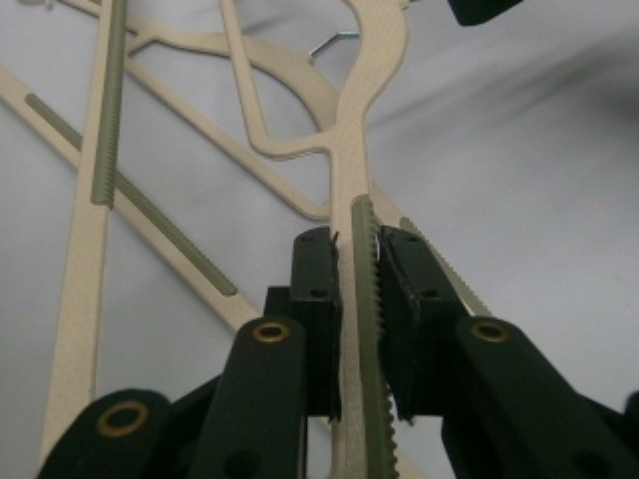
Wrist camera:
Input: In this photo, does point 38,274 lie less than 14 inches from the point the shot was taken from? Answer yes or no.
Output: yes
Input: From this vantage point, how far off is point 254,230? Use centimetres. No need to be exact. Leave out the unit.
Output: 19
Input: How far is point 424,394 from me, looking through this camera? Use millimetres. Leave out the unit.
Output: 76
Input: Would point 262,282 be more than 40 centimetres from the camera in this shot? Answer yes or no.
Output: no
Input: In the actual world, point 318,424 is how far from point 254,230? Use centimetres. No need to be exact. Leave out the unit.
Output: 8
